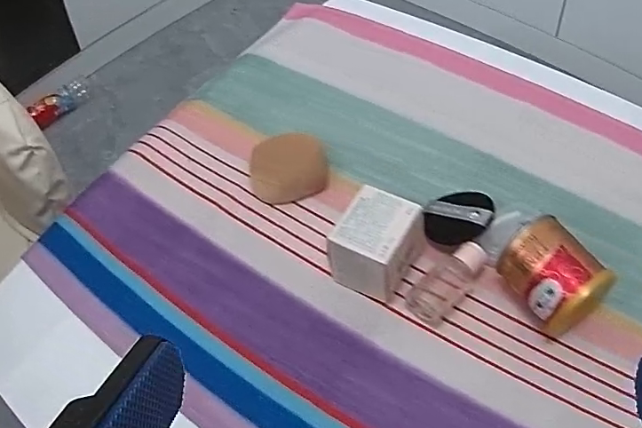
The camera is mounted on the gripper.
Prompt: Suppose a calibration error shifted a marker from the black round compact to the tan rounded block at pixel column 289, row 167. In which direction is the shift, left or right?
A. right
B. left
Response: B

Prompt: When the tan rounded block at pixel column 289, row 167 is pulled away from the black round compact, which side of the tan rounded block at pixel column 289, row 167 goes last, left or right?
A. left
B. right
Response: B

